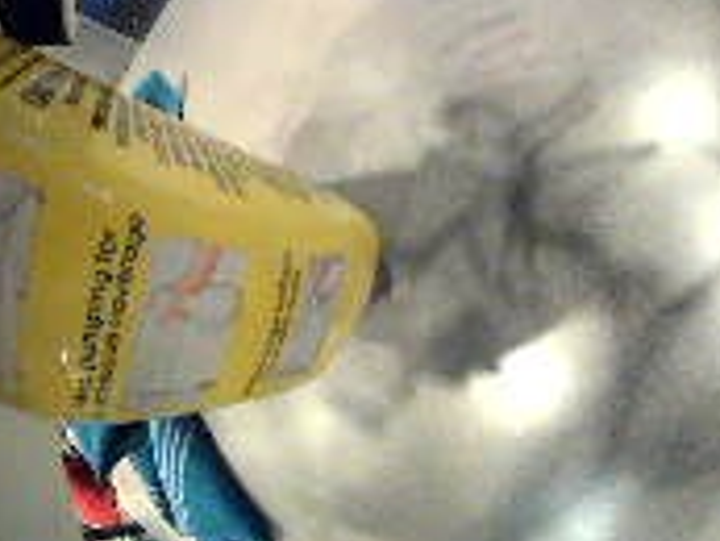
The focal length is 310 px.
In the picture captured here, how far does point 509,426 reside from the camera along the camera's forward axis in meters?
0.096

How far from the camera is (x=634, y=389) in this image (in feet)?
0.240

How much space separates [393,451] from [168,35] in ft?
2.029

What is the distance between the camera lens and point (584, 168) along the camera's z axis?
0.267ft

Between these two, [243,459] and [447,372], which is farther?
[243,459]

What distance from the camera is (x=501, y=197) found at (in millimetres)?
98

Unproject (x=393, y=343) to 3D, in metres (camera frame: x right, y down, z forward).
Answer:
(0.012, 0.028, 0.122)

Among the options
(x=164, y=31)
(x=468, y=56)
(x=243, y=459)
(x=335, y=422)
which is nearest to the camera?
(x=468, y=56)

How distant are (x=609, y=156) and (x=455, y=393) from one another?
9.4 cm

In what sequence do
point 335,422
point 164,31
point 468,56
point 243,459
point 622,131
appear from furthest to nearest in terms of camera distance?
point 164,31 > point 243,459 > point 335,422 > point 468,56 > point 622,131

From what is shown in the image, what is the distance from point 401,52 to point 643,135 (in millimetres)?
110

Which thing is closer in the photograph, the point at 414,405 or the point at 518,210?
the point at 518,210

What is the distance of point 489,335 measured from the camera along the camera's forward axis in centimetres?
10.1

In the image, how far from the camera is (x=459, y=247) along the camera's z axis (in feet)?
0.352

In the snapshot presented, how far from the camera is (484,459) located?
0.100m

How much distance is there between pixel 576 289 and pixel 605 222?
22 mm

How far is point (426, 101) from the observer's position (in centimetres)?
11.5

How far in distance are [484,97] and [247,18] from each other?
0.251 metres

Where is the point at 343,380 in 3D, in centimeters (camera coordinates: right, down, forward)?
(-0.7, 4.7, 13.6)

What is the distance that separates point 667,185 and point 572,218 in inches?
1.31

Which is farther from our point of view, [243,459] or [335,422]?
[243,459]

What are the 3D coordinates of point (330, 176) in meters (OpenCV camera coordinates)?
(-0.014, -0.043, 0.144)

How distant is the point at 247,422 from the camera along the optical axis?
0.177 m
